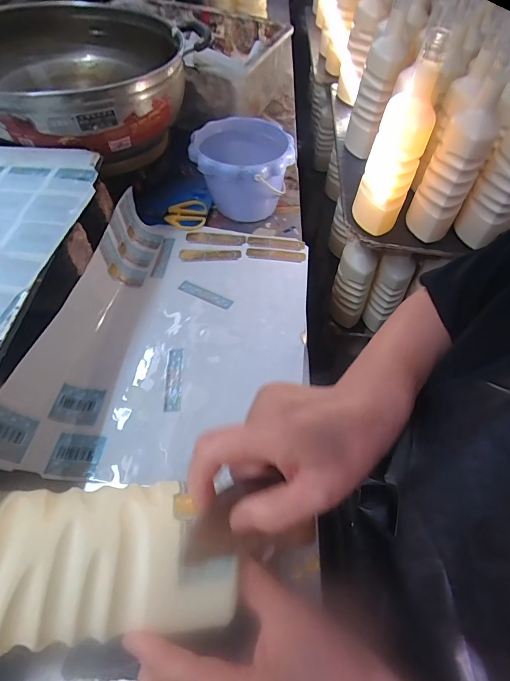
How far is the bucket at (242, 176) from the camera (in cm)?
58.4
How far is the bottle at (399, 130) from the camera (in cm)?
50.4
